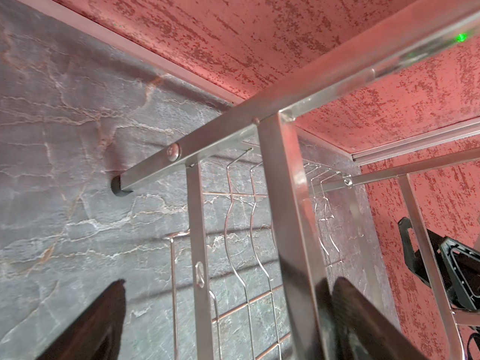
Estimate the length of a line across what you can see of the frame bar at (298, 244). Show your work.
Physical size ≈ 1.5 cm
Edges: (277, 248), (319, 241)
Apparent size = √((319 − 277)² + (248 − 241)²) = 43 px
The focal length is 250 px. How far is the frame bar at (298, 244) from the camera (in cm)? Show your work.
Depth = focal length × physical size / apparent size = 250 × 1.5 / 43 = 8.7 cm
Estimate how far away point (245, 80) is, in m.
0.357
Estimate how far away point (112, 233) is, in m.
0.185
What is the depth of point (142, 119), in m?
0.232
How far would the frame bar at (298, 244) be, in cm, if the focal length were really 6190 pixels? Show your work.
Depth = focal length × physical size / apparent size = 6190 × 1.5 / 43 = 215.9 cm
